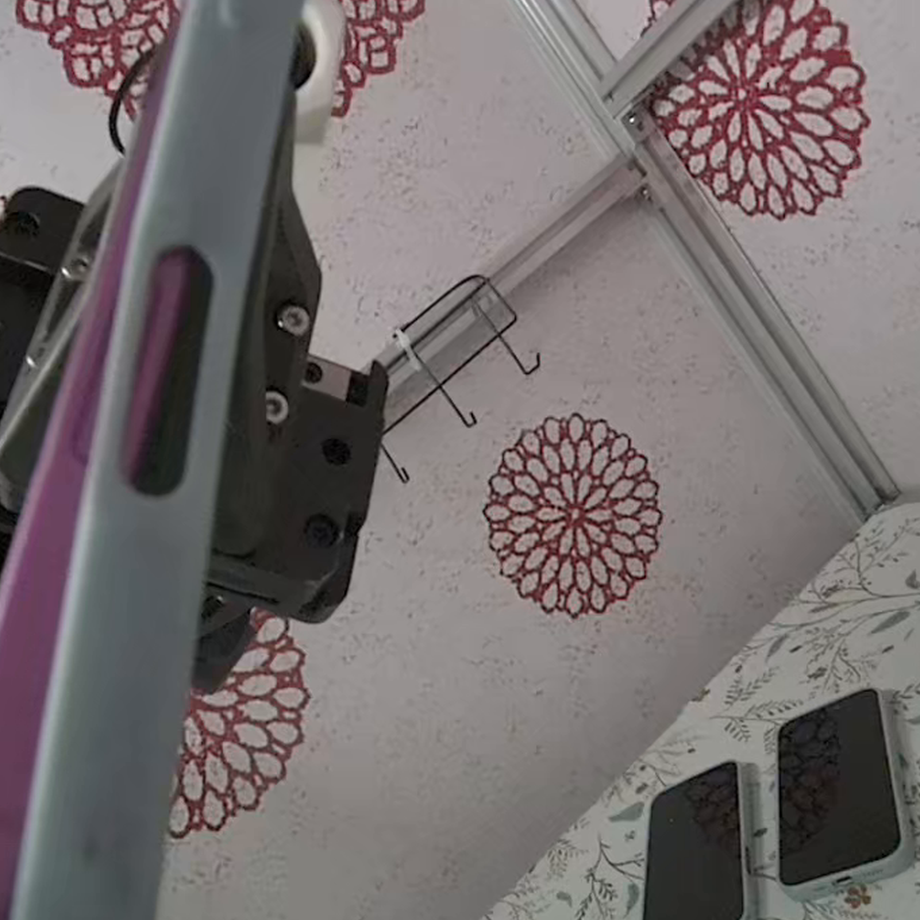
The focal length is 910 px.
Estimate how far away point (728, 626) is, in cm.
84.4
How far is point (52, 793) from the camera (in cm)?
6.8
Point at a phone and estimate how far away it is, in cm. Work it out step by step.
Position in the image: (847, 843)
Opposite edges: (777, 802), (895, 783)
Apparent size = sqrt((895 - 777)^2 + (802 - 783)^2) = 120 px
True size: about 6.9 cm
Distance from the camera = focal length * true size / apparent size = 910 * 6.9 / 120 = 52.3 cm
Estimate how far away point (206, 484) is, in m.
0.078
